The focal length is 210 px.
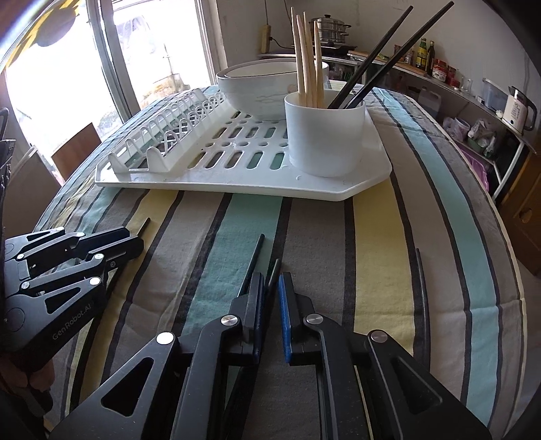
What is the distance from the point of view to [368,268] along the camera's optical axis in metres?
0.129

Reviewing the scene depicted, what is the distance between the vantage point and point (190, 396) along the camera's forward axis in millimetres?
40

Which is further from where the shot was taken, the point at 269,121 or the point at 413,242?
the point at 269,121

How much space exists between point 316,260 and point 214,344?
3.62 inches

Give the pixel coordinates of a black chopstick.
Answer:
(273, 271)

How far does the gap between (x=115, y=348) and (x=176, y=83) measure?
3.693 metres

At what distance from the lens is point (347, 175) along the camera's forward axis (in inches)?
6.47

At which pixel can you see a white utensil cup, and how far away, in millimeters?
(325, 135), 139 millimeters

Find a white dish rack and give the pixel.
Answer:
(237, 179)

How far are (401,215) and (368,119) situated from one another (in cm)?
15.1

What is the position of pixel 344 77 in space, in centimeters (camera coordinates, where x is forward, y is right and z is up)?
(95.0, 45.3, 89.8)

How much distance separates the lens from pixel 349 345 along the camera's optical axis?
0.064 meters

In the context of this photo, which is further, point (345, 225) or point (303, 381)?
point (345, 225)

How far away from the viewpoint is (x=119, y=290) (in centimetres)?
13.2

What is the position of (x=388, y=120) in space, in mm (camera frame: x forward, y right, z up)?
(265, 195, 174)

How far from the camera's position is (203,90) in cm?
44.8

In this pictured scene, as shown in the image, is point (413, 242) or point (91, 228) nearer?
point (413, 242)

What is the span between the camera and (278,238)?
15.1 centimetres

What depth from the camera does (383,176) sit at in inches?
6.11

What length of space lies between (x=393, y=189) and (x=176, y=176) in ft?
0.710
